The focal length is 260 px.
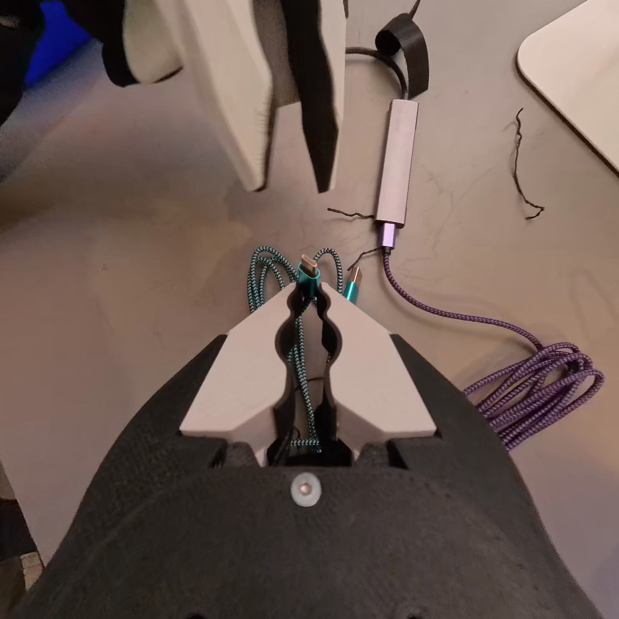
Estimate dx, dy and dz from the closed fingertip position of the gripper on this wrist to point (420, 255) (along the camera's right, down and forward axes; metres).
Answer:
(0.080, -0.024, 0.036)

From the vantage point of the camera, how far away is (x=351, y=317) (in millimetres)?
103

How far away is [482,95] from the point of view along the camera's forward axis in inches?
8.27

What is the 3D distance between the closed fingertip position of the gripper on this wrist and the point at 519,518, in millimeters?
123

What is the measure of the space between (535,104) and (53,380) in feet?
1.359

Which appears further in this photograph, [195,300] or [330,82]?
[195,300]

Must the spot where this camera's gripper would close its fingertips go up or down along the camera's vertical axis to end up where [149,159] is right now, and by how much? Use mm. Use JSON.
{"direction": "up", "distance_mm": 104}

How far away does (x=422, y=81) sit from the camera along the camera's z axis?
205 millimetres

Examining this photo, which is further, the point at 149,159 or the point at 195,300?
the point at 149,159

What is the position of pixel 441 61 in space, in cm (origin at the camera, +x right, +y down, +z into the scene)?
(11.0, -20.7, 21.7)

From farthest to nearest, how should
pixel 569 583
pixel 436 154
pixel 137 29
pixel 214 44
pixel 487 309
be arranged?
pixel 436 154
pixel 487 309
pixel 137 29
pixel 214 44
pixel 569 583

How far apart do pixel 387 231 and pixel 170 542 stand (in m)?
0.184

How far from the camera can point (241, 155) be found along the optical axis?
0.077 meters

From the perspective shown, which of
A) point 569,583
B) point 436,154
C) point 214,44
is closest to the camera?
point 569,583

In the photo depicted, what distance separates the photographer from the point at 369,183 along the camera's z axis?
19.9 centimetres

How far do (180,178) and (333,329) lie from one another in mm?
186

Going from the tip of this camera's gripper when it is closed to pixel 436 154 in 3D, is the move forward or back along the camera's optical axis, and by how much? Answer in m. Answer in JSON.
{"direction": "forward", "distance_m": 0.050}

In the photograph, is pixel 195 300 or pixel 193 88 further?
pixel 193 88

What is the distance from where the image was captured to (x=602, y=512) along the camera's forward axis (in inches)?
6.18

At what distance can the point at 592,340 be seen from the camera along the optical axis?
0.574ft

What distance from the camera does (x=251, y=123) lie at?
0.241 ft

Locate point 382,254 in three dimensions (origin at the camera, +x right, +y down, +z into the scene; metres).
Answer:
(0.051, -0.038, 0.182)

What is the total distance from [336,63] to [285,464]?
0.204 metres

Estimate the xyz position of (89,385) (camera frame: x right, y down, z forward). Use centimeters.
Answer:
(-15.0, 5.2, 17.6)

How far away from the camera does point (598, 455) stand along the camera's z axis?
163 mm

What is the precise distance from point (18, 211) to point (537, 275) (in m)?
0.389

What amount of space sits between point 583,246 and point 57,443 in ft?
1.266
